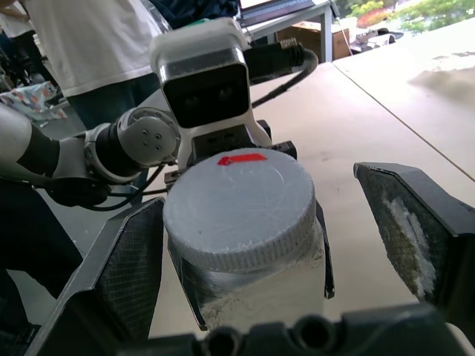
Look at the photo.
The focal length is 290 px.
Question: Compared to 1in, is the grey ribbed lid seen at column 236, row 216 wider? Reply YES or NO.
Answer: YES.

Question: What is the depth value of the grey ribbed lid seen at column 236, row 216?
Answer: Around 3.2in.

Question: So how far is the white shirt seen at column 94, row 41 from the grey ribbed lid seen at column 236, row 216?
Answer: Around 41.1in.

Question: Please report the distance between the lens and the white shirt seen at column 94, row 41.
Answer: Around 36.1in.

